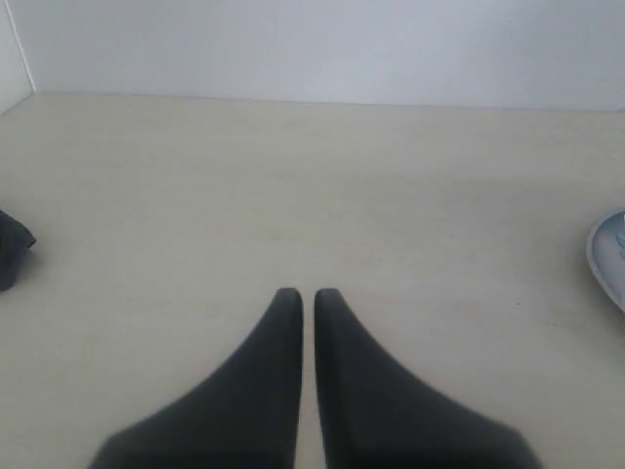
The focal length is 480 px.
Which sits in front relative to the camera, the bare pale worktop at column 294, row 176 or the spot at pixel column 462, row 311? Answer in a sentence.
The spot at pixel column 462, row 311 is closer to the camera.
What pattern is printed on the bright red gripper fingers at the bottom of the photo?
The gripper fingers are not bright red but dark, almost black, and no printed pattern can be seen on them.
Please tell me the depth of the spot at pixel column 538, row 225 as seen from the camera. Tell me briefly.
Approximately 43.6 cm.
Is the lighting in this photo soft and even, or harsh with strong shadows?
The lighting is soft and fairly even, without strong shadows.
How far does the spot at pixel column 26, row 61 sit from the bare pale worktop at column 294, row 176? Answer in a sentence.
My estimate is 45.4 cm.
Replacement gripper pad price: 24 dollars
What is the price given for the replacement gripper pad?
24 dollars
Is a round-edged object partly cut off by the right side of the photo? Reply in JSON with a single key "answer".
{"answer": "yes"}
